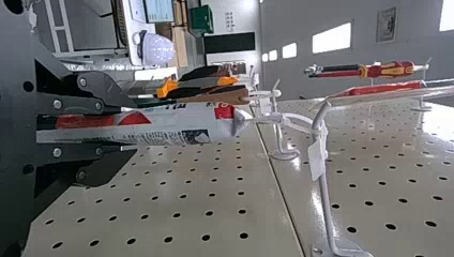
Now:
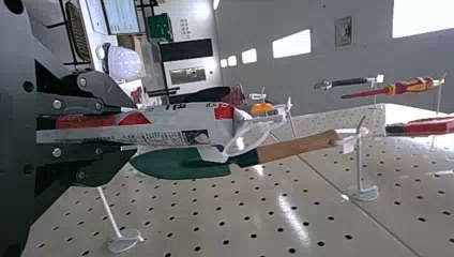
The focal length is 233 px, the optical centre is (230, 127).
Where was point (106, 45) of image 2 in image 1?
[142, 32]
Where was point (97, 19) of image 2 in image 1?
[137, 8]
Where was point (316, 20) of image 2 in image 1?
[358, 13]
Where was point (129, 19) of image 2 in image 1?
[165, 9]
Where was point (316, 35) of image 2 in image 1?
[357, 29]
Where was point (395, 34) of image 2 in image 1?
[443, 28]
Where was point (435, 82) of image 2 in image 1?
[416, 67]
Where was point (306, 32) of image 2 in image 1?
[347, 26]
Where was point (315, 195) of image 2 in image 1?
[241, 152]
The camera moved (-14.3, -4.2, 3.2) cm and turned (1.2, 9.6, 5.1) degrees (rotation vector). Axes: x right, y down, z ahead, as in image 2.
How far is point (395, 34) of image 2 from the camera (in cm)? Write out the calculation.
Match in image 1: (443, 28)
Lens distortion: small
Corrected for the turn = (443, 28) rotated by (-1.2, -9.6, -5.1) degrees = (371, 30)
Shift in x = 371 - 395 = -24 px
Pixels from centre = 371 - 230 = 141 px
Depth = (focal length * move right - pixels from centre * move ahead) / shift = (233 * (-14.3) - 141 * 3.2) / (-24) = (-3331.9 - 451.2) / (-24) = -3783.1 / (-24) = 157.6 cm
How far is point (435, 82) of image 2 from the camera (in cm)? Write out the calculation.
Match in image 1: (416, 67)
Lens distortion: small
Corrected for the turn = (416, 67) rotated by (-1.2, -9.6, -5.1) degrees = (353, 65)
Shift in x = 353 - 435 = -82 px
Pixels from centre = 353 - 230 = 123 px
Depth = (focal length * move right - pixels from centre * move ahead) / shift = (233 * (-14.3) - 123 * 3.2) / (-82) = (-3331.9 - 393.6) / (-82) = -3725.5 / (-82) = 45.4 cm
